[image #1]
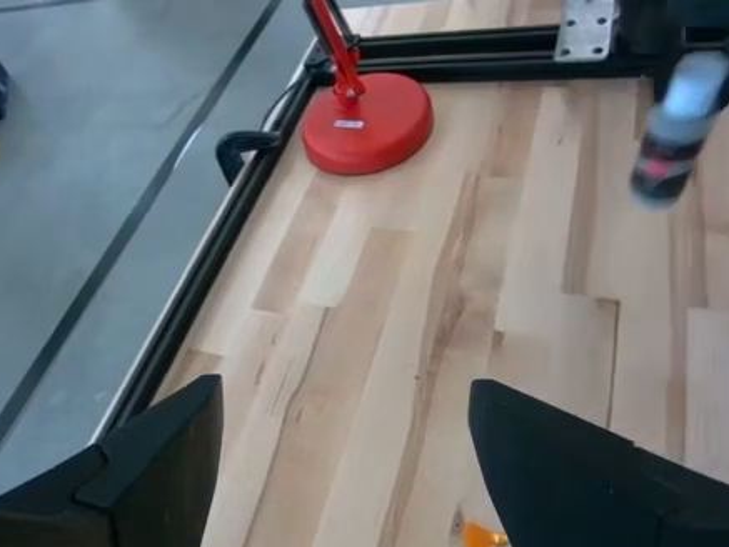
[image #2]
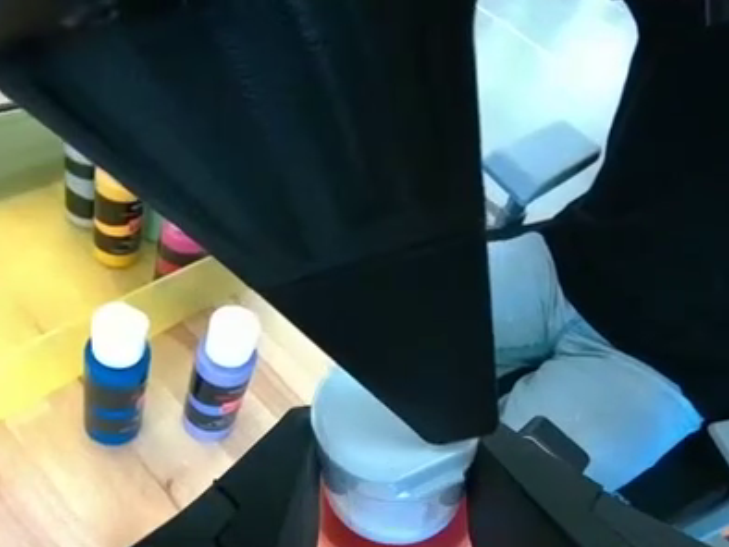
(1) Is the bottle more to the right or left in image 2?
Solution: left
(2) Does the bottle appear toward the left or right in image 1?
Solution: right
